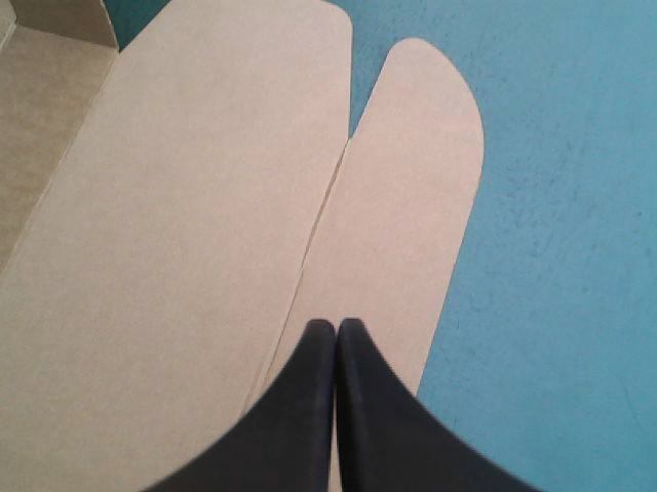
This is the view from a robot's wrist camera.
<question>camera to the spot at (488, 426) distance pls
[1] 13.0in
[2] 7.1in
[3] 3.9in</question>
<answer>[1]</answer>
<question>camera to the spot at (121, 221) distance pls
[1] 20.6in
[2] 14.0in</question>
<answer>[2]</answer>
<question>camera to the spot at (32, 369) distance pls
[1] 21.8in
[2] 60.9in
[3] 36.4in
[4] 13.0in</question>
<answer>[4]</answer>
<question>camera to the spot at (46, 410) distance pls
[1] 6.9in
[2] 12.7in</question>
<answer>[2]</answer>
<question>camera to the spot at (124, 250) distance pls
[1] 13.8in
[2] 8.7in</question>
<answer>[1]</answer>
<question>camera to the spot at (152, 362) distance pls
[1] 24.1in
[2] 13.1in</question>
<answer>[2]</answer>
